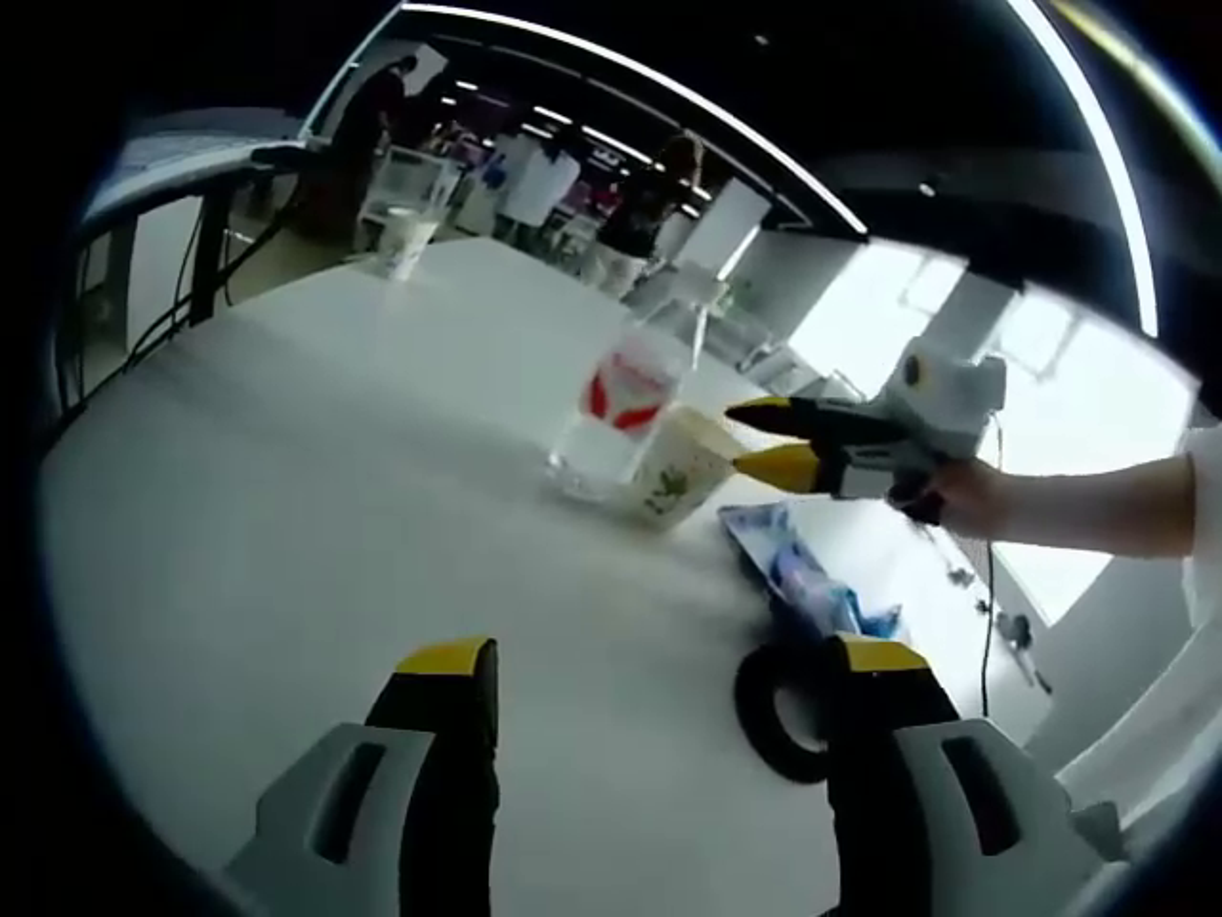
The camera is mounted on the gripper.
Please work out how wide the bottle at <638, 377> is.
50 mm

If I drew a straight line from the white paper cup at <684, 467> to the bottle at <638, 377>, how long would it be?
75 mm

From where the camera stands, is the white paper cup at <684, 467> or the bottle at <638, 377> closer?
the bottle

